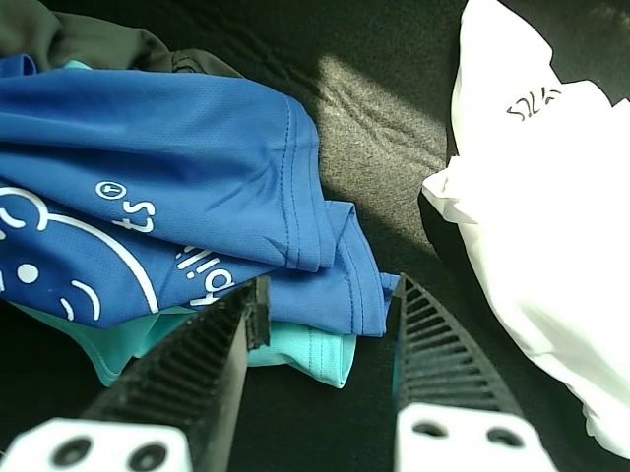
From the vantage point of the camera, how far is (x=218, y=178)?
210mm

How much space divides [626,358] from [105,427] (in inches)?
10.37

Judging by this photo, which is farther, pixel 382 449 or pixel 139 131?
pixel 382 449

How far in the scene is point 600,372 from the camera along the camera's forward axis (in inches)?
9.59

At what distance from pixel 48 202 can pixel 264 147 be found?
0.098m

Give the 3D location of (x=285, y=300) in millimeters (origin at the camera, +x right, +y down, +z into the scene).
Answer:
(-9, 36, 228)

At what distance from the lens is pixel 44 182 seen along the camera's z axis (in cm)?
19.1

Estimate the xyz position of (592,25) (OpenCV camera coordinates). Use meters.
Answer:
(0.160, -0.114, 0.248)

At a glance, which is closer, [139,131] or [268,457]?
[139,131]

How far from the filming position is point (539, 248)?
0.247 m

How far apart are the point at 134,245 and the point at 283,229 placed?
69mm

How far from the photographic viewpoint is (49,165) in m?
0.193

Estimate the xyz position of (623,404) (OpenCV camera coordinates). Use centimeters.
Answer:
(17.5, 9.6, 24.4)

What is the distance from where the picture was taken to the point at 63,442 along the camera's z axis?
7.2 cm

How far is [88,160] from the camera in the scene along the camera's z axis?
199 mm

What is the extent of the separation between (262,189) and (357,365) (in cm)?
12.4

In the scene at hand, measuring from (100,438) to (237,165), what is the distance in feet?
0.501

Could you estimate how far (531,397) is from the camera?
263mm

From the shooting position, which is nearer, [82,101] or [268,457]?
[82,101]

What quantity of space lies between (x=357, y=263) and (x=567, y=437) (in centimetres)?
16.6

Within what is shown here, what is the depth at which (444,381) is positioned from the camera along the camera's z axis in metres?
0.092
